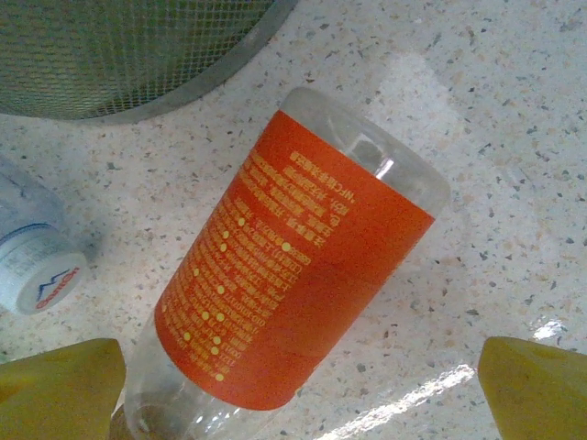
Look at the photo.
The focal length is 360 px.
(1) What left-right shift would put the TCP in line with the white-capped bottle at (x=37, y=266)?
Solution: left: 9.7 centimetres
(2) Tell me the up/down offset of the orange-labelled bottle at (x=293, y=274) relative to the end effector's line of sight in the wrist image.
Solution: up: 2.1 centimetres
